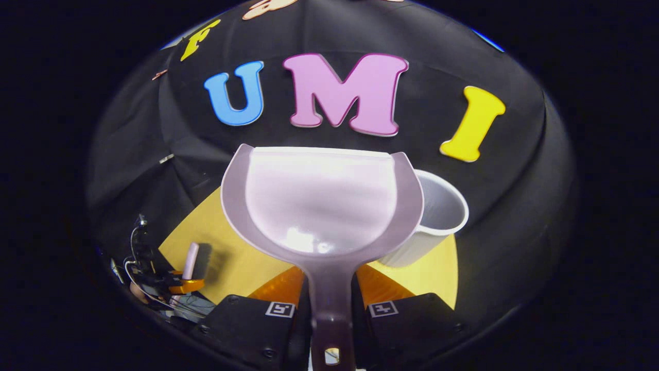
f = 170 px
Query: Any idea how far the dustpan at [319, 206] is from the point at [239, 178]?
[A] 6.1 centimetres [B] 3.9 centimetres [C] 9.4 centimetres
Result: [C] 9.4 centimetres
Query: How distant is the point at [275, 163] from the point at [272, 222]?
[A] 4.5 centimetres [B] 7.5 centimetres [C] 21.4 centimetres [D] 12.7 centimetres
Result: [B] 7.5 centimetres
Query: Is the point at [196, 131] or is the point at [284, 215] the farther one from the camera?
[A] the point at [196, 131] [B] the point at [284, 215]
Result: [A] the point at [196, 131]
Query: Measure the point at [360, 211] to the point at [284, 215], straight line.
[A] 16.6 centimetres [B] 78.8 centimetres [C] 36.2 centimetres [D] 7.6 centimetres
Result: [D] 7.6 centimetres
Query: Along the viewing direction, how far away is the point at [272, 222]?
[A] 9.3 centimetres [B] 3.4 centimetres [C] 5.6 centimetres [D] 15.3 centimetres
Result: [D] 15.3 centimetres
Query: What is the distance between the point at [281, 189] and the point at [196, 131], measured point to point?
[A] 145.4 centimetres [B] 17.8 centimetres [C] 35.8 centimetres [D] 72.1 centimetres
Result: [D] 72.1 centimetres
